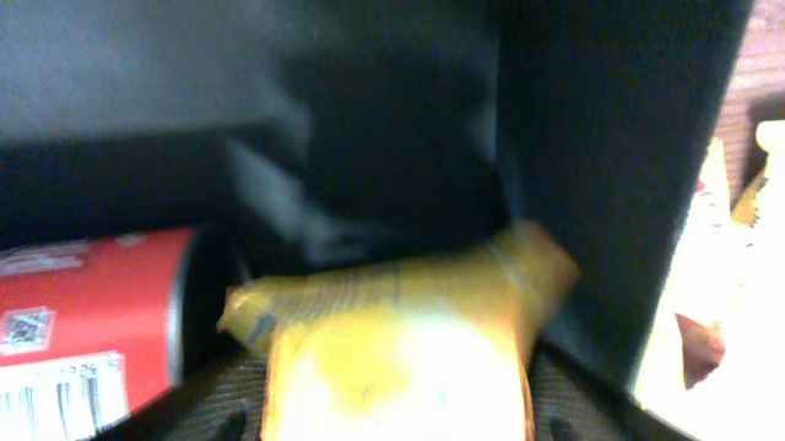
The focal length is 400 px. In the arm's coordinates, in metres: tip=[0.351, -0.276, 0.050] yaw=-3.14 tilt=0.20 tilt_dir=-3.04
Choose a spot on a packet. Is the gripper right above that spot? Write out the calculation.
Packet: at (405, 335)
Spot straight below the gripper: (362, 249)
Error right in the picture ~ 0.000 m
Error up in the picture ~ 0.020 m (measured in the arm's xy plane; from this camera angle, the point appears below the landing spot)
Picture right, in the arm's axes = (cos(yaw), sin(yaw)) = (cos(-3.14), sin(-3.14)) = (-1.000, -0.002)
Picture up, in the arm's axes = (-sin(yaw), cos(yaw)) = (0.002, -1.000)
Move = error right * picture right + error up * picture up = 0.000 * (-1.000, -0.002) + 0.020 * (0.002, -1.000) = (0.000, -0.020) m
New position = tip + move = (0.351, -0.276) + (0.000, -0.020) = (0.351, -0.296) m
Distance to move = sqrt(0.000**2 + (-0.020)**2) = 0.02000 m
Lined up (within 0.02 m)? 0.02000 >= 0.02, so no
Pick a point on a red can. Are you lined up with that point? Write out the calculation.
Red can: at (113, 299)
Spot straight below the gripper: (362, 249)
Error right in the picture ~ -0.058 m
Error up in the picture ~ 0.020 m (measured in the arm's xy plane; from this camera angle, the point appears below the landing spot)
Picture right, in the arm's axes = (cos(yaw), sin(yaw)) = (cos(-3.14), sin(-3.14)) = (-1.000, -0.002)
Picture up, in the arm's axes = (-sin(yaw), cos(yaw)) = (0.002, -1.000)
Move = error right * picture right + error up * picture up = -0.058 * (-1.000, -0.002) + 0.020 * (0.002, -1.000) = (0.058, -0.020) m
New position = tip + move = (0.351, -0.276) + (0.058, -0.020) = (0.409, -0.296) m
Distance to move = sqrt(0.058**2 + (-0.020)**2) = 0.061 m
Lined up (within 0.02 m)? 0.061 >= 0.02, so no
